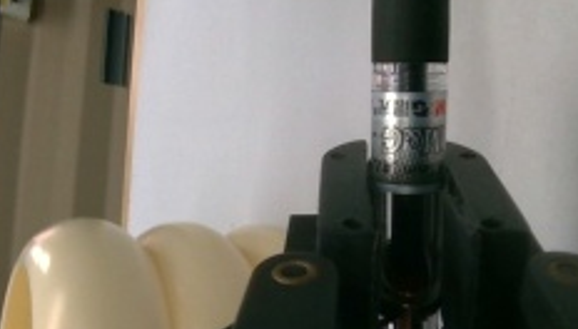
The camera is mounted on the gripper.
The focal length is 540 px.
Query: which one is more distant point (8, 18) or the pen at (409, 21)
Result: point (8, 18)
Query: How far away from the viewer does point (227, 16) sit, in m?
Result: 0.312m
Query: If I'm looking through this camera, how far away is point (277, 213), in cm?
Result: 24.3cm
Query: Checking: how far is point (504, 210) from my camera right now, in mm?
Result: 75mm
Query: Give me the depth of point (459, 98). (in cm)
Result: 15.9cm
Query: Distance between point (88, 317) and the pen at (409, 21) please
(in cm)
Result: 11.1cm
